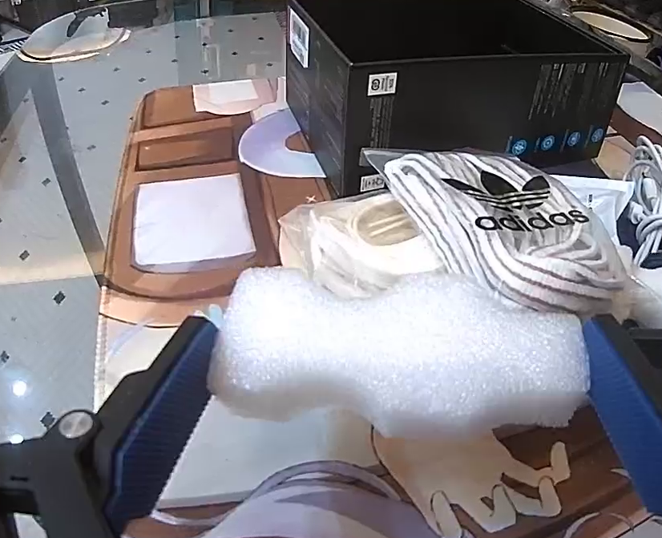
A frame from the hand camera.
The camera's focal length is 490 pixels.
For the log: distance between the surface at (505, 250) and the white foam block at (405, 358) (millimetres)? Answer in JSON.

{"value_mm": 59}

Is the table at (5, 214) more than 480 millimeters from where the picture was taken? Answer in JSON.

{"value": false}

Is it the case that the black box at (454, 86) lies farther from the camera than the white foam block at (405, 358)? Answer in JSON.

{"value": true}

Which of the surface at (244, 30) or the surface at (611, 200) is the shorter distance from the camera? Answer in JSON.

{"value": "surface at (611, 200)"}

Need depth of the surface at (505, 250) from the camera. I need it in millimetres. Answer in JSON.

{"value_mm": 148}

